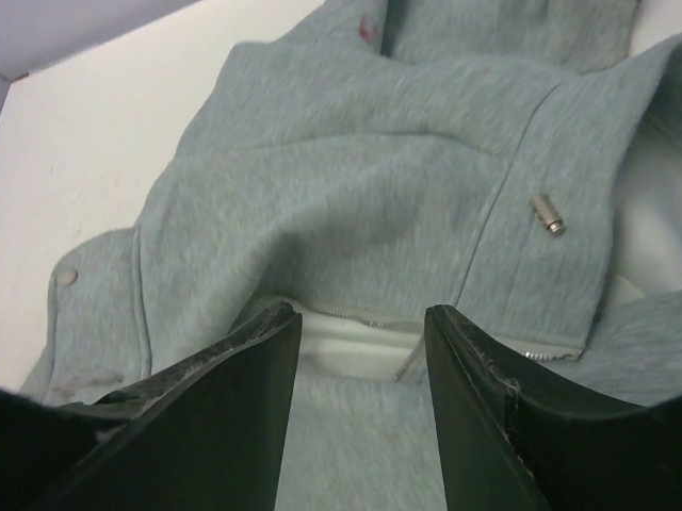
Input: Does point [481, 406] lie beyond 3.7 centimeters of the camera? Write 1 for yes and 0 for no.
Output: 1
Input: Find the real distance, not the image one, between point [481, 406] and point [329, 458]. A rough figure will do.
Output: 19 centimeters.
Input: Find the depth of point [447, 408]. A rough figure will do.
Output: 11 centimeters.
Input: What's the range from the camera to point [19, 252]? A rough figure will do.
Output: 58 centimeters.
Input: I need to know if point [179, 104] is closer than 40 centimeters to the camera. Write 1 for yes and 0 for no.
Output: 0
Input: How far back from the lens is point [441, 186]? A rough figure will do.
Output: 25 centimeters.
